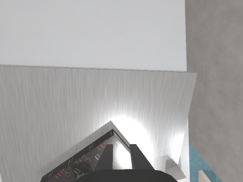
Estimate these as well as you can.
[request] camera to the book at 90,159 distance pls
[reply] 33.6 cm
[request] Distance of the book at 90,159 relative to the spot at 171,51?
[reply] 28.7 cm
[request] How far into the scene is the cube at 176,174, counting from the camera?
[reply] 38.5 cm
[request] Checking: how far is the spot at 240,48 from the cube at 176,174?
[reply] 43.5 cm
[request] Tell me the distance between the camera and the spot at 188,55.
[reply] 80.4 cm
